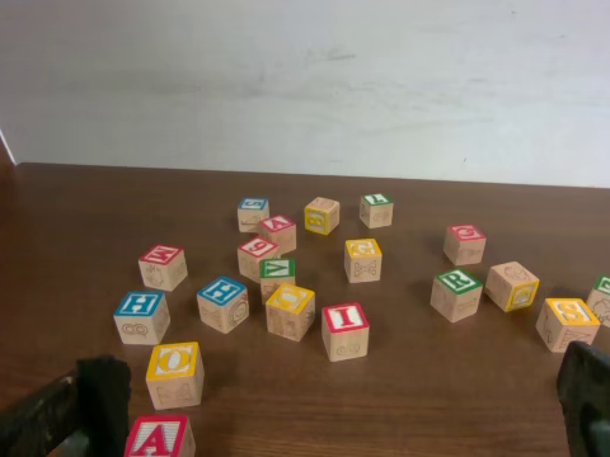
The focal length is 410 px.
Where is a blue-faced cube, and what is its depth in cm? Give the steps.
Position in the image: (142, 312)
Edge pixels: (115, 318), (169, 318)
Size in the image = 169 - 115 = 54 px
Physical size ≈ 4.0 cm
Depth = focal length × physical size / size in the image = 410 × 4.0 / 54 = 30.4 cm
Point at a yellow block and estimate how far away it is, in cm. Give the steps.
Position in the image: (173, 359)
Edge pixels: (149, 363), (196, 359)
Size in the image = √((196 - 149)² + (363 - 359)²) = 47 px
Physical size ≈ 3.1 cm
Depth = focal length × physical size / size in the image = 410 × 3.1 / 47 = 27.0 cm
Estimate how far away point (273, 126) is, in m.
0.601
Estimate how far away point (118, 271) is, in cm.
41.0
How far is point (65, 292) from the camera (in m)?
0.379
